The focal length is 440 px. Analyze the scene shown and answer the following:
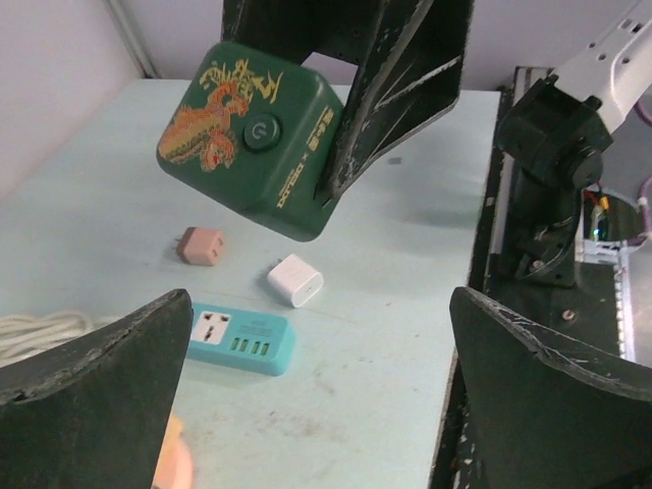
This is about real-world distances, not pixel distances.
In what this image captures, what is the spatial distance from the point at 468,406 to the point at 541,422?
12.44 inches

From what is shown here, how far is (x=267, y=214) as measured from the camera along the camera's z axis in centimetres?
15.5

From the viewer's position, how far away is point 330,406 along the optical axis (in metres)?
0.393

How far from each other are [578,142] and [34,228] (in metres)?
0.688

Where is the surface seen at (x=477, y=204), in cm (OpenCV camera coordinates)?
(18.1, -4.8, 52.2)

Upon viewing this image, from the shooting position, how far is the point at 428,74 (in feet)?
0.600

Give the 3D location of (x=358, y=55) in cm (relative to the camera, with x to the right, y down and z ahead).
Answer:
(1.6, -9.4, 21.6)

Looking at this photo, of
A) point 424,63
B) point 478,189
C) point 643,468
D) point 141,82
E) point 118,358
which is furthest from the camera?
point 141,82

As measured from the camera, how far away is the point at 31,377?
7.6 centimetres

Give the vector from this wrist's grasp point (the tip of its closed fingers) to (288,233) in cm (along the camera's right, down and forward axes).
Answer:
(-1.3, -2.2, 2.6)

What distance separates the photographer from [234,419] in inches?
15.74

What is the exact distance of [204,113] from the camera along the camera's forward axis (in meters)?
0.162

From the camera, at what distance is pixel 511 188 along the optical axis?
0.516 metres

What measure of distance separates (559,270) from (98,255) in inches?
21.54

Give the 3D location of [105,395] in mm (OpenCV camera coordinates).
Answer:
(-45, 31, 90)

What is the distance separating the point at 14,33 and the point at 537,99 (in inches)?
29.69

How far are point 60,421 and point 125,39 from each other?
967 millimetres

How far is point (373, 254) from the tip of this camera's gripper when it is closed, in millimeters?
353

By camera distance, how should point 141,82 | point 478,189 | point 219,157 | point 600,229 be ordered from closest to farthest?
point 219,157 < point 600,229 < point 478,189 < point 141,82

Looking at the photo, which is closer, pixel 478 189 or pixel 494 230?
pixel 494 230

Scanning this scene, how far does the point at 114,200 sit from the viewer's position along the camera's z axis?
0.641 meters

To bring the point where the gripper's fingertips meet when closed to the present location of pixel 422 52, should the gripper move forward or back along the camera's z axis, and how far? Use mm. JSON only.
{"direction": "forward", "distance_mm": 30}

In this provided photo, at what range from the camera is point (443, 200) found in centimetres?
53.4

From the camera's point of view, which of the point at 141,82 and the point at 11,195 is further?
the point at 141,82

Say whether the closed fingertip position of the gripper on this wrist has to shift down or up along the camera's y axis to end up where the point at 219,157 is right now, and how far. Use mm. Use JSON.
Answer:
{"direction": "up", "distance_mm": 49}

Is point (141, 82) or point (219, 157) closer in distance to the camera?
point (219, 157)

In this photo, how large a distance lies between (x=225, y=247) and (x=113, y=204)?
0.214 metres
